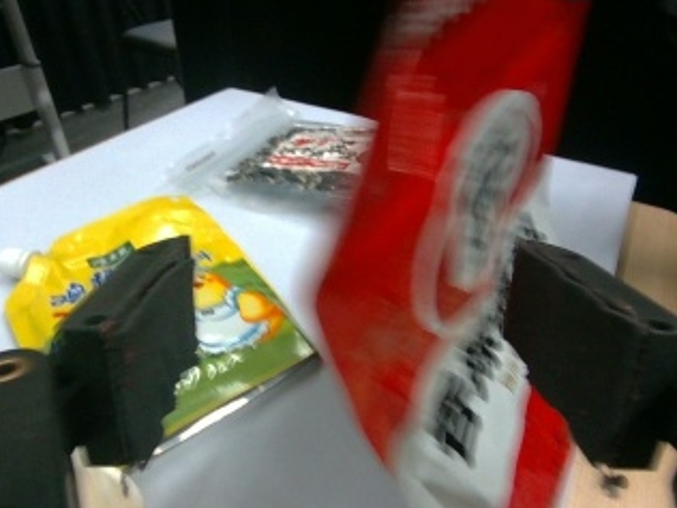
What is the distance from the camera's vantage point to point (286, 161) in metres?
0.418

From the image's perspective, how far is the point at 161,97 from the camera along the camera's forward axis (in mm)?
2213

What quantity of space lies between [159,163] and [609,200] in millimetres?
425

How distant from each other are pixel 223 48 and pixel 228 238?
102.2cm

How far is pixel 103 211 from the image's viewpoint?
0.390 metres

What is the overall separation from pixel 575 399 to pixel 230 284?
9.37 inches

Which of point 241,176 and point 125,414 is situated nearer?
point 125,414

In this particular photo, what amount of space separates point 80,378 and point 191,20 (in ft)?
4.492

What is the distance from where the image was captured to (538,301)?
90 mm

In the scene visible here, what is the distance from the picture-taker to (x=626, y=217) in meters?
0.406

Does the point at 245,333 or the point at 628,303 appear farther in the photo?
the point at 245,333

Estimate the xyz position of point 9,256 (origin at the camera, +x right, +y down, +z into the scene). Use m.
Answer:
(-0.224, 0.001, 0.301)

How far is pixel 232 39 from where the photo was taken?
3.786 feet

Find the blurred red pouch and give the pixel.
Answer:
(455, 241)

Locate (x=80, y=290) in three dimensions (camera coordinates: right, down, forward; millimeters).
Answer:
(-167, 24, 290)

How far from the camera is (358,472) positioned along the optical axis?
0.221 meters

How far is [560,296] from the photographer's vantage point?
8.4 cm

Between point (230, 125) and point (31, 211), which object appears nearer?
point (31, 211)
